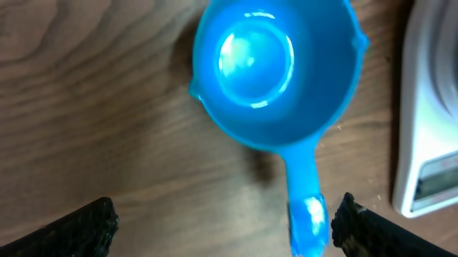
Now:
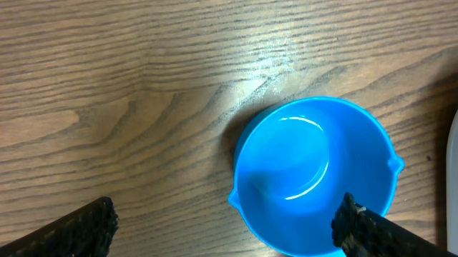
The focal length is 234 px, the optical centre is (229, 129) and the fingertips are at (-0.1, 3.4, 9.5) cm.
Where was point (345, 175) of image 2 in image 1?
[311, 72]
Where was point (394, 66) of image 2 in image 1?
out of view
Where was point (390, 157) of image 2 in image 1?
[354, 35]
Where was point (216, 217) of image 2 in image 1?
[182, 135]
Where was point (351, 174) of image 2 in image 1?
[317, 69]
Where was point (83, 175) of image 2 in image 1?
[15, 100]
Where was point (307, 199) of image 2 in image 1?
[278, 103]
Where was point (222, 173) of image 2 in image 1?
[182, 86]
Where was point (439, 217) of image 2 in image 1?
[393, 118]
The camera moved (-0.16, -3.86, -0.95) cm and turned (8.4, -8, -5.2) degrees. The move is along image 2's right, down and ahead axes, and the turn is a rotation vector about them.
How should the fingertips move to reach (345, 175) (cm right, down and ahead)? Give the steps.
Same point in image 1: (311, 72)
Lens distortion: small
Corrected for the turn = (311, 72) rotated by (-8.4, 8, 5.2) degrees = (351, 114)
Disparity in y = 114 − 175 = -61 px
Pixels from centre = 114 − 129 = -15 px
Depth = (focal length × move down − pixels from centre × move ahead) / disparity = (234 × (-3.86) − (-15) × (-0.95)) / (-61) = (-903.24 − 14.25) / (-61) = -917.49 / (-61) = 15.0 cm
Right of the camera ≈ 7.5 cm
Down from the camera ≈ 3.1 cm
Offset = (right, down, depth) − fingertips = (7.5, 3.1, 15.0) − (-0.1, 3.4, 9.5) = (7.6, -0.3, 5.5) cm
Between the fingers? no
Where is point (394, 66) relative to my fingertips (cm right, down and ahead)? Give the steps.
Same point in image 1: out of view, so can't triangulate
Depth ≈ 16.2 cm
Right of the camera ≈ 11.6 cm
Down from the camera ≈ -4.4 cm
Offset = (right, down, depth) − fingertips = (11.6, -4.4, 16.2) − (-0.1, 3.4, 9.5) = (11.7, -7.8, 6.7) cm
Between the fingers? no
